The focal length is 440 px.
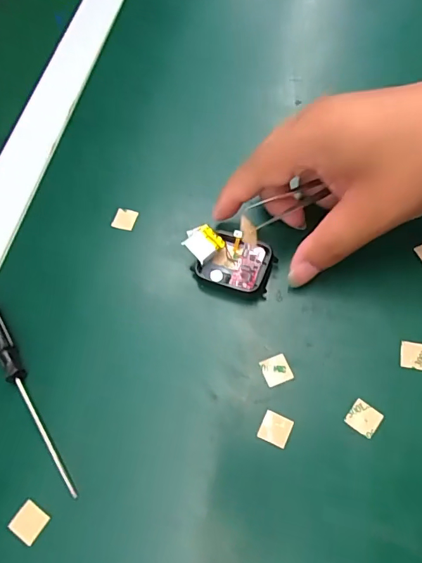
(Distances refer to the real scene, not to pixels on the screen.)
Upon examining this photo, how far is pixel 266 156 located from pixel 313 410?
0.468ft

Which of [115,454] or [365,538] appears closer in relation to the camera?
[365,538]

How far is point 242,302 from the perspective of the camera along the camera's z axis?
27.4 centimetres

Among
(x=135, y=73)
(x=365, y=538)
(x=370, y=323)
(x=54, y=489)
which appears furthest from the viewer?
(x=135, y=73)

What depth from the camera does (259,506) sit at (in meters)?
0.22

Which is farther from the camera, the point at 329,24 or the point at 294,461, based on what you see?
the point at 329,24

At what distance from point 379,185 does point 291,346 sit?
10.0 centimetres

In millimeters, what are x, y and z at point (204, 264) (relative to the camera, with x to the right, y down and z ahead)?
(-4, -10, 275)

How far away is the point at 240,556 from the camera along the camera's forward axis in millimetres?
213

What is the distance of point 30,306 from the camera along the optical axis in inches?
10.84

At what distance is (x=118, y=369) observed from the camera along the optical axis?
0.845 feet

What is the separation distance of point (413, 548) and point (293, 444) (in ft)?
0.23

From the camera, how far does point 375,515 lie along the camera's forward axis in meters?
0.21

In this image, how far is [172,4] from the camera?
404mm

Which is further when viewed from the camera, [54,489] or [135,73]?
[135,73]

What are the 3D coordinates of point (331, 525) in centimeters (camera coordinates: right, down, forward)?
(5.9, 11.9, 21.6)

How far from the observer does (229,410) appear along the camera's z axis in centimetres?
24.3

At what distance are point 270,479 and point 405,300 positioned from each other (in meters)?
0.13

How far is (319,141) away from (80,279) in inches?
6.62

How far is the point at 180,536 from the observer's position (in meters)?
0.22

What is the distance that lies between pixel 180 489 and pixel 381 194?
18.4 centimetres

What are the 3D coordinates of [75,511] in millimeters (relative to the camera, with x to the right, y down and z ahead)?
(-69, 118, 227)

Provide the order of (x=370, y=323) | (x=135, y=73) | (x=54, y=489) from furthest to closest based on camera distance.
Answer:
1. (x=135, y=73)
2. (x=370, y=323)
3. (x=54, y=489)
